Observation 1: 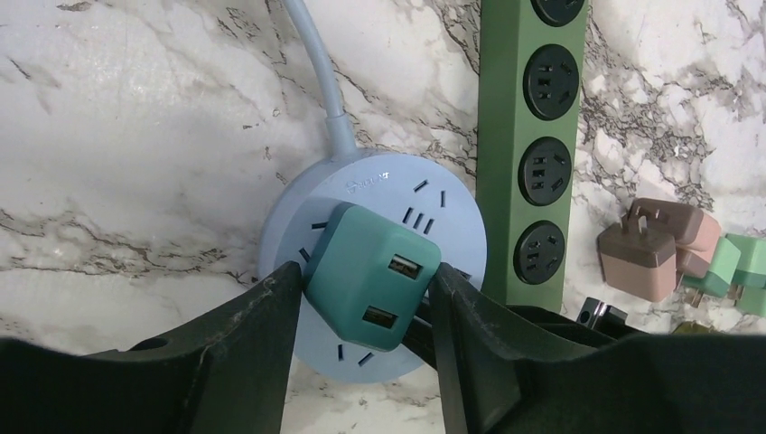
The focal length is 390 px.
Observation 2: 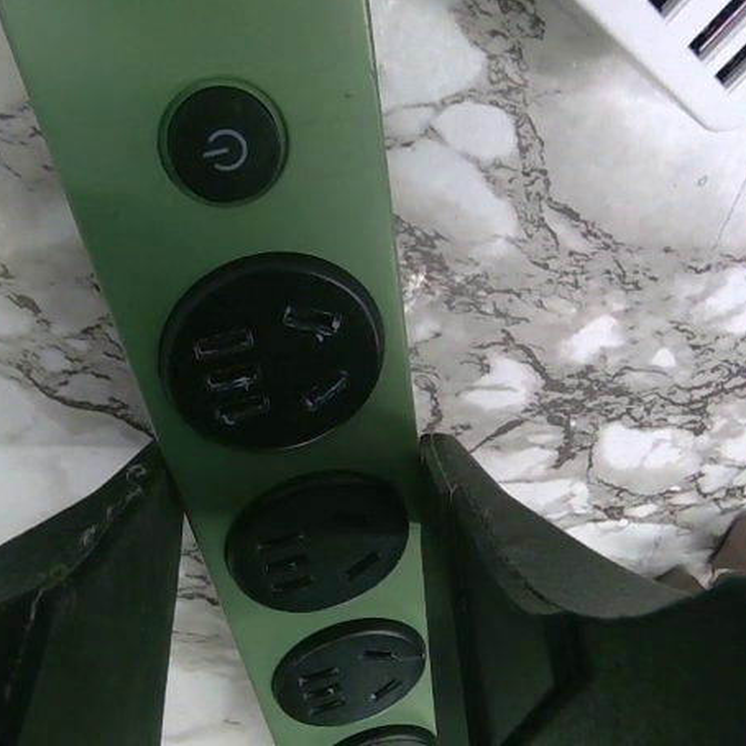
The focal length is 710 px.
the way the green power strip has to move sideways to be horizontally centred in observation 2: right.
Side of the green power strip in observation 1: right.
